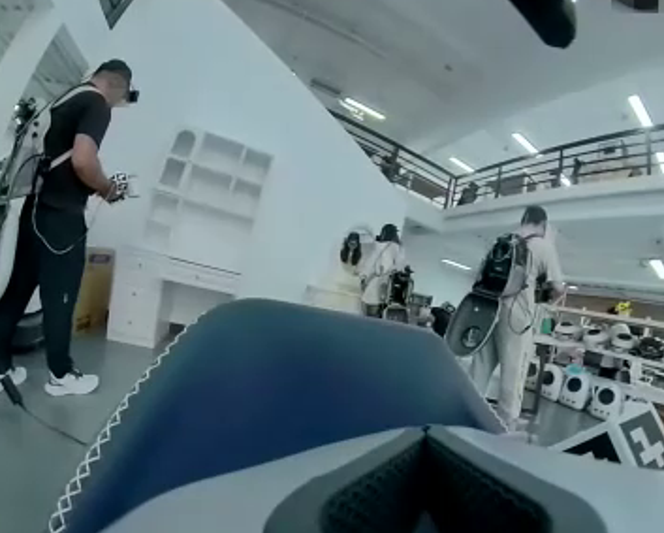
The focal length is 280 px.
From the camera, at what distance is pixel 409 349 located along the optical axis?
0.858 ft

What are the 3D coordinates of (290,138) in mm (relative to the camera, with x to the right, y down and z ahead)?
(-451, -1268, 2831)

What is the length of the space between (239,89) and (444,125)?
206.07 inches

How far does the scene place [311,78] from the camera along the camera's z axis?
6.750m

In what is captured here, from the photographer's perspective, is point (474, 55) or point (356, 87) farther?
point (356, 87)

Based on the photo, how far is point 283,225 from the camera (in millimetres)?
2833

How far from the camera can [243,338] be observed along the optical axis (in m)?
0.203

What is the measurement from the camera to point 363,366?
231 millimetres

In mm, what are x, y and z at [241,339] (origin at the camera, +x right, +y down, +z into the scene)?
(-65, 50, 202)

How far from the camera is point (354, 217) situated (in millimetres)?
3118

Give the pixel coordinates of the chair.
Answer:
(258, 387)

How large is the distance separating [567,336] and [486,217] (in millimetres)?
2329

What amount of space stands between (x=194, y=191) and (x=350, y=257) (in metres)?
1.637

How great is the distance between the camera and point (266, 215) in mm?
2769

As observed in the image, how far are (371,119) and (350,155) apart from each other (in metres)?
5.319

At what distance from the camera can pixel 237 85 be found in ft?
8.645

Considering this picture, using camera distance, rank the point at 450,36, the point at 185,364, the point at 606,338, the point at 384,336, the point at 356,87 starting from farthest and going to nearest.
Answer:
the point at 356,87, the point at 450,36, the point at 606,338, the point at 384,336, the point at 185,364

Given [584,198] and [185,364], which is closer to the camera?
[185,364]
